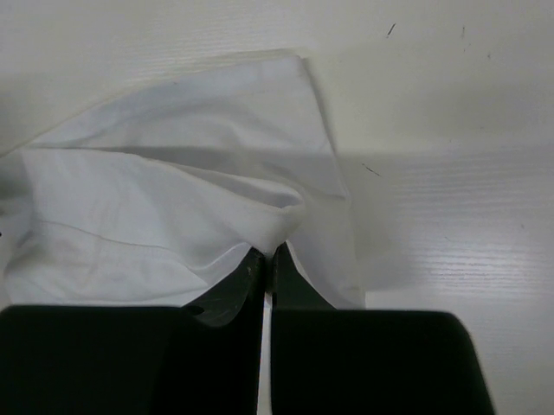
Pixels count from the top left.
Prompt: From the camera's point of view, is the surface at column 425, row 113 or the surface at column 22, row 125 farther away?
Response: the surface at column 22, row 125

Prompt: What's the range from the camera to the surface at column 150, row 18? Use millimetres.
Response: 253 mm or so.

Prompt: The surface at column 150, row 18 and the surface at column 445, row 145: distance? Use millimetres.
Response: roughly 237 mm

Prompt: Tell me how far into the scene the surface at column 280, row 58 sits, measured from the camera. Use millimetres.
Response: Around 242 mm.

